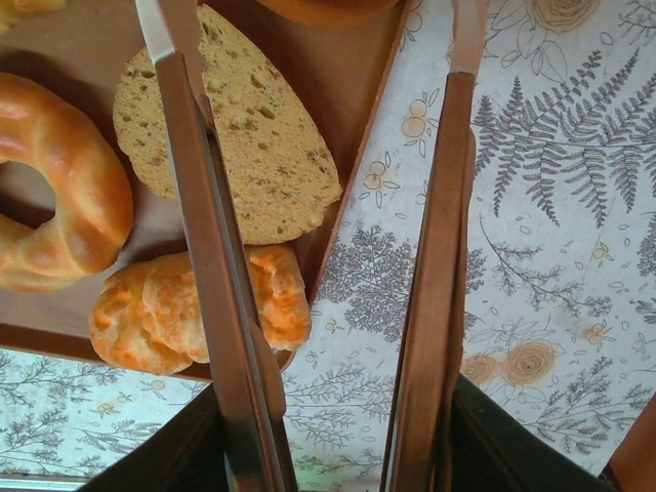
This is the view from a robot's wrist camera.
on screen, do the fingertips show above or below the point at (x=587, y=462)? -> In the photo, the fingertips are above the point at (x=587, y=462).
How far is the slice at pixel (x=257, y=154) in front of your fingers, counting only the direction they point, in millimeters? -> 117 mm ahead.
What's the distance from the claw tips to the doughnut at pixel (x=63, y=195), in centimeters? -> approx 16.7 cm
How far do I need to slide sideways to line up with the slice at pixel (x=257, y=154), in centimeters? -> Estimate: 3.6 cm to the left.
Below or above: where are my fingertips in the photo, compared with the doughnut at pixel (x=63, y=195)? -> The fingertips appear below the doughnut at pixel (x=63, y=195) in the photo.
